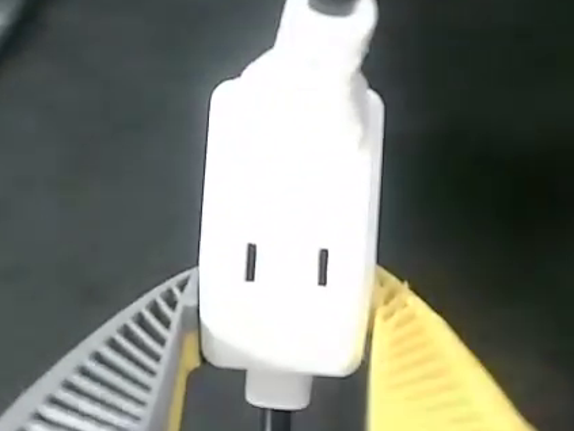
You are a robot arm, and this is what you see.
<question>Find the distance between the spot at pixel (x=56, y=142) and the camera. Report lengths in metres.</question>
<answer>The spot at pixel (x=56, y=142) sits about 0.184 metres away.</answer>
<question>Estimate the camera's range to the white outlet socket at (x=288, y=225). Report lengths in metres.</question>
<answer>The white outlet socket at (x=288, y=225) sits about 0.108 metres away.</answer>
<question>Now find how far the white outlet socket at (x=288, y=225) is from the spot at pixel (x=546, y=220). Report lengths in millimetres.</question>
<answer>Roughly 77 millimetres in a straight line.</answer>
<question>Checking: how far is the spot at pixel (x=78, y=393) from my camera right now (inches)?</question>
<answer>Somewhere near 3.5 inches.</answer>
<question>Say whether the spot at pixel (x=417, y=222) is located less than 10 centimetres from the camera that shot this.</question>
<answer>No.</answer>
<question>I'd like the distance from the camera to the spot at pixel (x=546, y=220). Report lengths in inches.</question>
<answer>Roughly 6.1 inches from the viewpoint.</answer>
